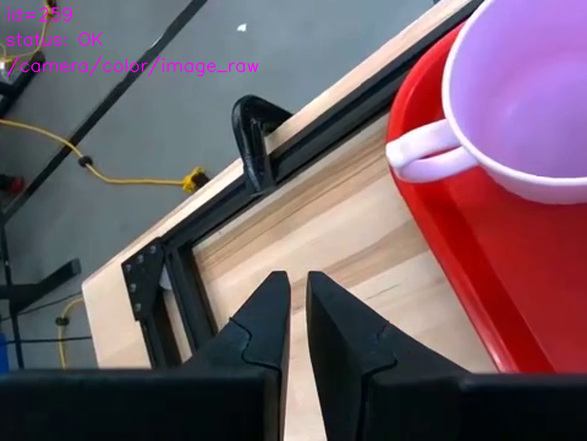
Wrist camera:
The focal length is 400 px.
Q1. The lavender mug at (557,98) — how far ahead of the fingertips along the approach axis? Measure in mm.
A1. Close to 122 mm.

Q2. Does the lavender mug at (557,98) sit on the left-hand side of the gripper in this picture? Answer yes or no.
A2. no

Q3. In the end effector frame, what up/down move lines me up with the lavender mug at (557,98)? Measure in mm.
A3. It's 47 mm up.

